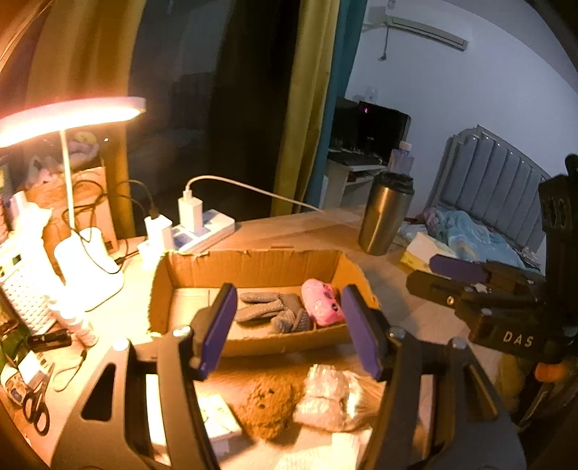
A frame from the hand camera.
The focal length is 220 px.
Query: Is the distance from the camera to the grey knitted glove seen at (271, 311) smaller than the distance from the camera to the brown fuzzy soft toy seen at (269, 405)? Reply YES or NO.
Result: NO.
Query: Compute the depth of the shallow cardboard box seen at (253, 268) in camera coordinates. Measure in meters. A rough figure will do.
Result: ~0.31 meters.
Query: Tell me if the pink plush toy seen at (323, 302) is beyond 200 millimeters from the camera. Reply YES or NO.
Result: YES.
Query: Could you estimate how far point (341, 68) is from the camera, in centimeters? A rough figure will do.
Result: ~118 centimeters.
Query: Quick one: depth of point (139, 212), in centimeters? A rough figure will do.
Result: ~49 centimeters.
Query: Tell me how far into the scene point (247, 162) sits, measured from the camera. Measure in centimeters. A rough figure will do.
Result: ~91 centimeters.
